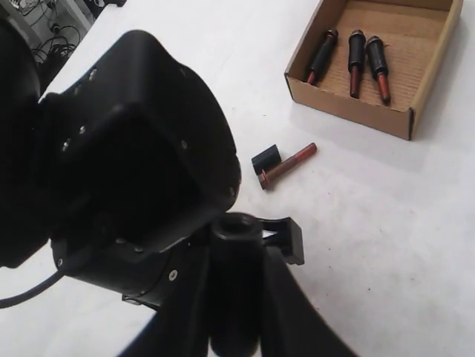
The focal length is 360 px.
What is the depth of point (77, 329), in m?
0.378
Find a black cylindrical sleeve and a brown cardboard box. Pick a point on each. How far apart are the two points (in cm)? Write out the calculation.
Black cylindrical sleeve: pixel (235, 249), depth ≈ 9.7 cm
Brown cardboard box: pixel (349, 108), depth ≈ 35.0 cm
Offset across the image ≈ 13.3 cm
Depth offset = 35.0 - 9.7 = 25.3 cm
Distance = √(offset across the image² + depth offset²) = √(13.3² + 25.3²) = 28.6 cm
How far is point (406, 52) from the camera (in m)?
0.383
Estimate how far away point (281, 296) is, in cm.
8.9
